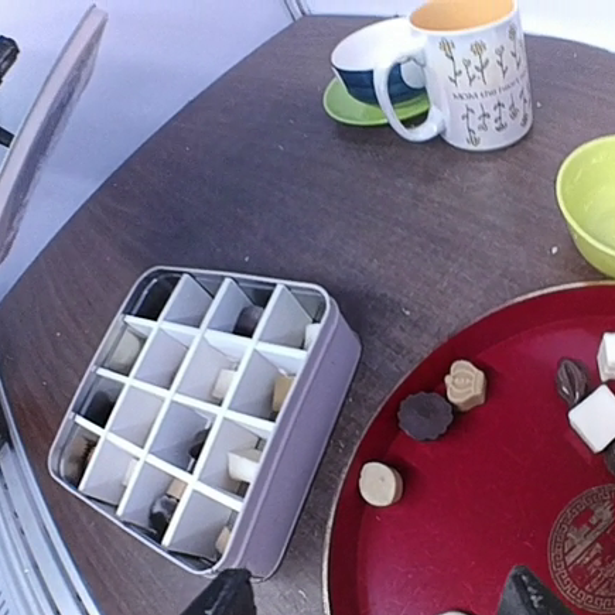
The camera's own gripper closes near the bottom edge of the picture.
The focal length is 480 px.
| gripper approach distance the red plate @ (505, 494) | 127 millimeters. |
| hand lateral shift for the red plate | Right 74 millimeters. |
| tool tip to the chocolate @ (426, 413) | 175 millimeters. |
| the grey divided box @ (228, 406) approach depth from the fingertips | 170 millimeters. |
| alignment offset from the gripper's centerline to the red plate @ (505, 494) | Right 74 millimeters, down 90 millimeters. |
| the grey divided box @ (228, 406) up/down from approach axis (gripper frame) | Down 60 millimeters. |
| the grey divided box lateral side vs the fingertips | Left. |
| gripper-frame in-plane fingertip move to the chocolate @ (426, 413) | Right 31 millimeters, down 58 millimeters. |
